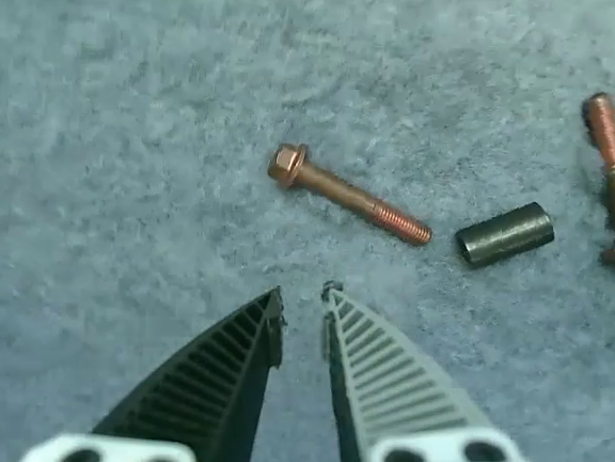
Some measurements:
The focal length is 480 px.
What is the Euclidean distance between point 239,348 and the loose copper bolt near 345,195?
107 mm

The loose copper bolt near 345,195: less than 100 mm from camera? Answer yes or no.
no

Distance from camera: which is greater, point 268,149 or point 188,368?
point 268,149

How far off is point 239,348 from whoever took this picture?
108 mm

